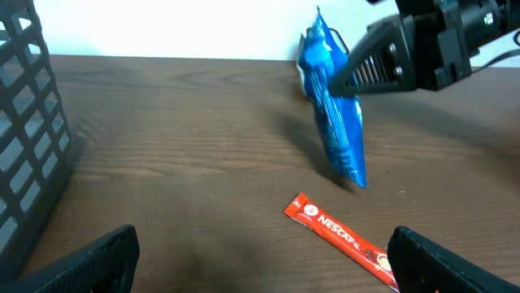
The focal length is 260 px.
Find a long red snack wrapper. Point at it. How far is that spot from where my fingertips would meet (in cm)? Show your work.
Where the fingertips would meet: at (259, 240), depth ≈ 9.5 cm
Long red snack wrapper: at (304, 212), depth ≈ 28.2 cm
Ahead = object depth − fingertip depth = 28.2 − 9.5 = 18.7 cm
Right of the fingertips ≈ 4.6 cm
Down from the fingertips ≈ 3.5 cm
Straight-line distance = √(ahead² + right² + down²) = √(18.7² + 4.6² + 3.5²) = 19.6 cm
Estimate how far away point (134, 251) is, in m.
0.101
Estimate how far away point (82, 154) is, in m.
0.324
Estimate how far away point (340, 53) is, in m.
0.252
